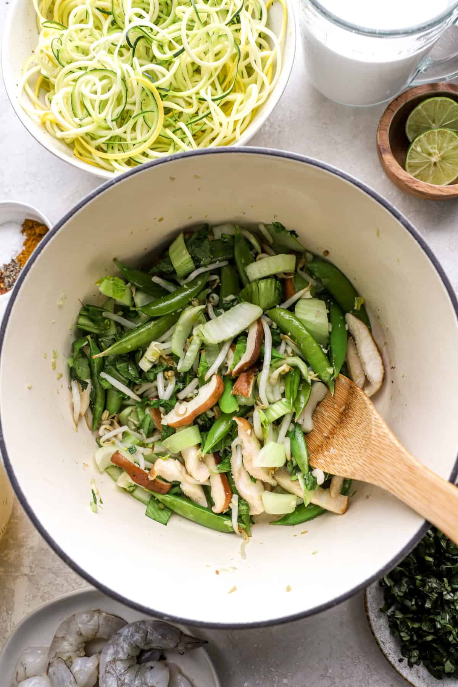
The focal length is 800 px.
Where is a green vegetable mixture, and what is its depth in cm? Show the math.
Pixel: (217, 376)
Edge pixels: (189, 518), (242, 227)
Apparent size = sqrt((242 - 189)^2 + (518 - 227)^2) = 296 px
Actual size: about 16.3 cm
Depth = focal length * actual size / apparent size = 800 * 16.3 / 296 = 44.1 cm
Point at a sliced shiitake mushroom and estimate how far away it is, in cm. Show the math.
Pixel: (366, 353)
Edge pixels: (350, 312), (378, 390)
Apparent size = sqrt((378 - 350)^2 + (390 - 312)^2) = 83 px
Actual size: about 4.5 cm
Depth = focal length * actual size / apparent size = 800 * 4.5 / 83 = 43.4 cm
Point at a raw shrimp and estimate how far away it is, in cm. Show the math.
Pixel: (82, 633)
Edge pixels: (48, 653), (116, 615)
Apparent size = sqrt((116 - 48)^2 + (653 - 615)^2) = 78 px
Actual size: about 4.7 cm
Depth = focal length * actual size / apparent size = 800 * 4.7 / 78 = 48.2 cm
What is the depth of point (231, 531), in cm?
44.0
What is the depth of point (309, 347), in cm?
43.5
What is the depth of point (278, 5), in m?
0.47
